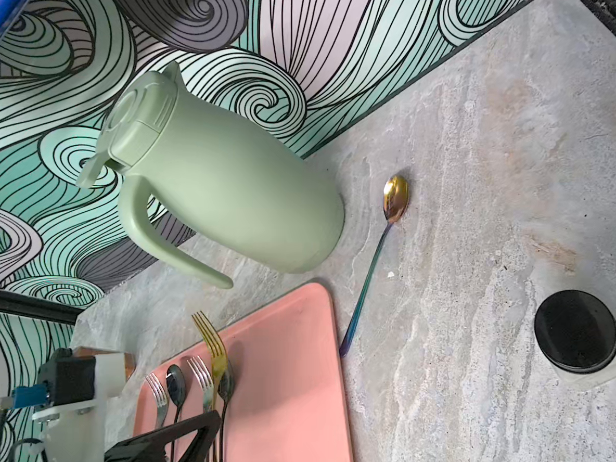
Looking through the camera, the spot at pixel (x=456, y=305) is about 315 millimetres away.
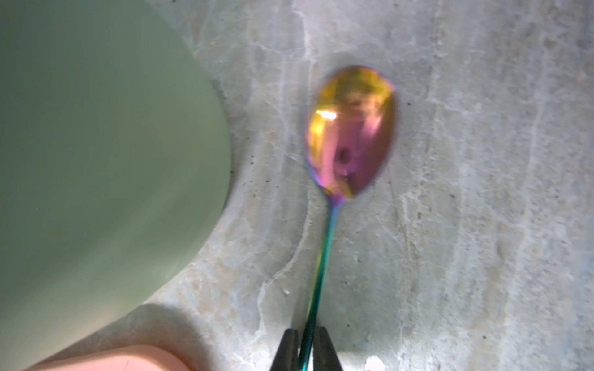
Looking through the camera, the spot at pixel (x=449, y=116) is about 86 millimetres away.
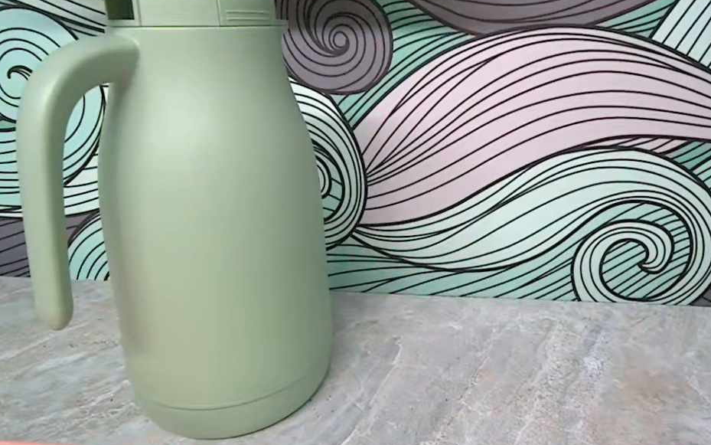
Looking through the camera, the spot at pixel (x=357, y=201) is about 494 millimetres away.
